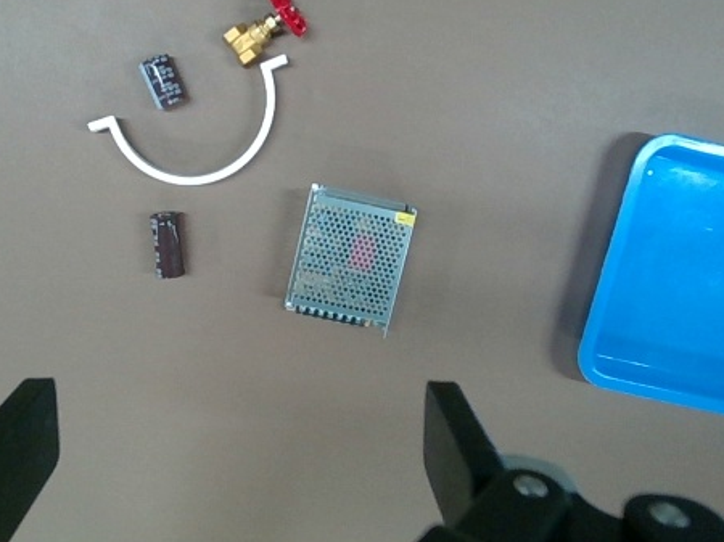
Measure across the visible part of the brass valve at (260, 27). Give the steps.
Actual span ≈ 7.0 cm
Edges: (231, 47), (294, 6)
Span in the image = sqrt((294 - 231)^2 + (47 - 6)^2) = 75 px
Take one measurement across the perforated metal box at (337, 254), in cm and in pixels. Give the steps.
Actual span ≈ 10.1 cm
Edges: (299, 245), (402, 270)
Span in the image = sqrt((402 - 299)^2 + (270 - 245)^2) = 106 px
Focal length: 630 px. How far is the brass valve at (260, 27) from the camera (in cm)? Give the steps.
Depth = focal length * actual span / span in the image = 630 * 7.0 / 75 = 58.8 cm
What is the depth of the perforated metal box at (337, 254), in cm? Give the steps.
Depth = focal length * actual span / span in the image = 630 * 10.1 / 106 = 60.0 cm
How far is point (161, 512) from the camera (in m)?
0.655
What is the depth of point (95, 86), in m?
0.606
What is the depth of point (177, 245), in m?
0.610
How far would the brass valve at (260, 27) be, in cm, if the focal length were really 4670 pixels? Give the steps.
Depth = focal length * actual span / span in the image = 4670 * 7.0 / 75 = 435.9 cm
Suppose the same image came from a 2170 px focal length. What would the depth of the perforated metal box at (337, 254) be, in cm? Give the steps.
Depth = focal length * actual span / span in the image = 2170 * 10.1 / 106 = 206.8 cm
